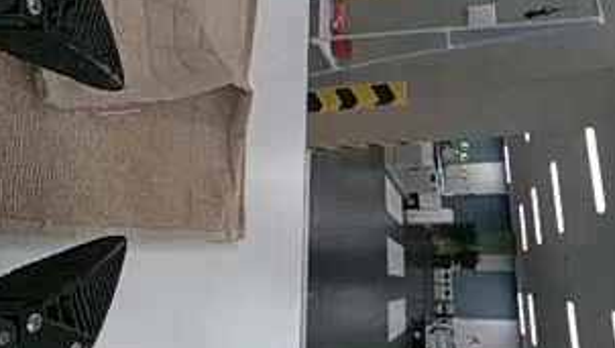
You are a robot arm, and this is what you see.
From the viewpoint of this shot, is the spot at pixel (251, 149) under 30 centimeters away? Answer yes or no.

no

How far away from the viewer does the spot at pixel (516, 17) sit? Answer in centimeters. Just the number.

205.4

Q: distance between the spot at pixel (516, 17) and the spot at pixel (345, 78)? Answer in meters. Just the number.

0.828

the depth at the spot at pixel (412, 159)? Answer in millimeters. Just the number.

7175

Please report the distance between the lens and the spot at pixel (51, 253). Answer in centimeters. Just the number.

25.6

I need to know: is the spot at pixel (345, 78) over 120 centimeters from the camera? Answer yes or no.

yes

